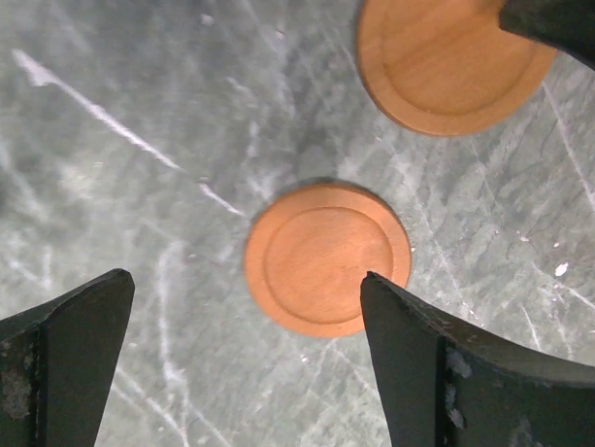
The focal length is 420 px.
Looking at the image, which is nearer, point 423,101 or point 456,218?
point 423,101

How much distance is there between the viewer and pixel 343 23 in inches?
7.84

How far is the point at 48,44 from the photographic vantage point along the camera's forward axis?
0.650 ft

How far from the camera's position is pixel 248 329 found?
250 mm

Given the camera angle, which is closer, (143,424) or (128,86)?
(128,86)

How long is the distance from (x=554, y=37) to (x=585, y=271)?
13.9cm

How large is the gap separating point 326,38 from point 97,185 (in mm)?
141

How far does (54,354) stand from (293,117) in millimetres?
157

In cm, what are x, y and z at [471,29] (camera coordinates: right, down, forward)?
(7.8, -8.8, 19.7)

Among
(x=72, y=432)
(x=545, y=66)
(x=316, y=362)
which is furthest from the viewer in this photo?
(x=316, y=362)

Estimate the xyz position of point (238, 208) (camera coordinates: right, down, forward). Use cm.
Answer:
(-3.3, -0.8, 22.7)

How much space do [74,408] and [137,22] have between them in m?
0.174

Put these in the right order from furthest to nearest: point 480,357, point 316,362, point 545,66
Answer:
1. point 316,362
2. point 545,66
3. point 480,357

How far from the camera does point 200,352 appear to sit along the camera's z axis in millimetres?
255

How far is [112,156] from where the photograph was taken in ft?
0.709

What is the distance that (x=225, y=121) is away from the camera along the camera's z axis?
212mm

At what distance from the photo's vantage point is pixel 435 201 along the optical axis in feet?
0.745

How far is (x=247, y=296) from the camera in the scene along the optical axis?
24.3 cm

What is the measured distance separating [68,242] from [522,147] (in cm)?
25.0

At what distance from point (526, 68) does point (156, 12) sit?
0.175 m

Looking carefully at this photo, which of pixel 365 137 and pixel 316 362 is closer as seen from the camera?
pixel 365 137

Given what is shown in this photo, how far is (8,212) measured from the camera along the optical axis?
0.737 ft

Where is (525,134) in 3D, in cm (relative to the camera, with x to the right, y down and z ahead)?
(11.2, -4.4, 21.7)
